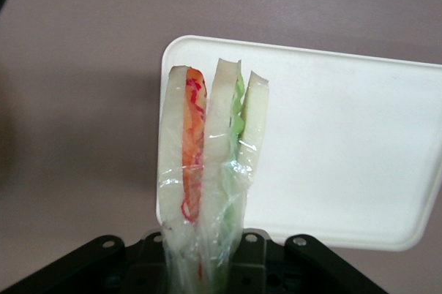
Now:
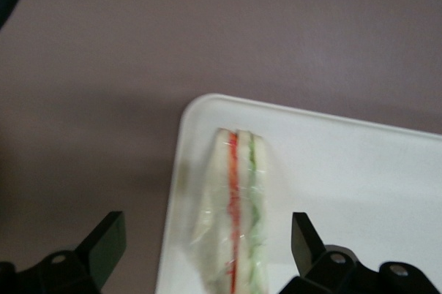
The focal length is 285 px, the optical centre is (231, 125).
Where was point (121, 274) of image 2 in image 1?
[126, 194]
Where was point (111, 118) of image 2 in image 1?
[102, 63]
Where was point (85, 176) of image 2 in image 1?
[86, 115]
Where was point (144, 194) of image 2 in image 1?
[137, 126]
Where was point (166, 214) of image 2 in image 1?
[157, 141]
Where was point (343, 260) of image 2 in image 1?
on the gripper
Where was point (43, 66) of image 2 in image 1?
[36, 21]
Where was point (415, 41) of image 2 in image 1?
out of view
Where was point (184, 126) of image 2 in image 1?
[165, 65]
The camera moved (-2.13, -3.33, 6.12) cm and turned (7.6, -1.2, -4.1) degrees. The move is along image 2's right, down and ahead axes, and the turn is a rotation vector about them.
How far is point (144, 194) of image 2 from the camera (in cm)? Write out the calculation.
Same point in image 1: (137, 126)
Lens distortion: small
Without the rotation = (137, 126) rotated by (-7.6, 1.2, 4.1) degrees = (142, 157)
Parallax in y = 157 - 194 = -37 px
Pixels from centre = 157 - 125 = 32 px
Depth = (focal length · move down - pixels from centre · move ahead) / parallax = (285 · (-3.33) - 32 · 6.12) / (-37) = (-949.05 - 195.84) / (-37) = -1144.89 / (-37) = 30.9 cm
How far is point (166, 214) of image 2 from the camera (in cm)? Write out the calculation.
Same point in image 1: (157, 141)
Lens distortion: small
Without the rotation = (157, 141) rotated by (-7.6, 1.2, 4.1) degrees = (160, 174)
Parallax in y = 174 - 214 = -40 px
Pixels from centre = 174 - 125 = 49 px
Depth = (focal length · move down - pixels from centre · move ahead) / parallax = (285 · (-3.33) - 49 · 6.12) / (-40) = (-949.05 - 299.88) / (-40) = -1248.93 / (-40) = 31.2 cm
